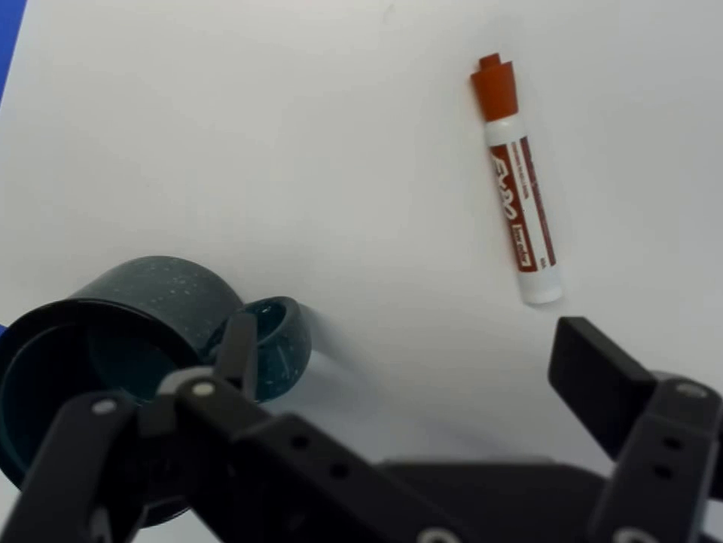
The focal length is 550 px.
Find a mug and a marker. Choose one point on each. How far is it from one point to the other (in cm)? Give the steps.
Mug: pixel (134, 329), depth ≈ 21.2 cm
Marker: pixel (492, 80), depth ≈ 25.4 cm
Offset in the image plane ≈ 18.8 cm
Depth offset = 25.4 - 21.2 = 4.2 cm
Total distance = √(offset in the image plane² + depth offset²) = √(18.8² + 4.2²) = 19.3 cm
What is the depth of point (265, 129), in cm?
27.8
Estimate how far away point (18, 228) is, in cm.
30.4
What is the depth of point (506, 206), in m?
0.271
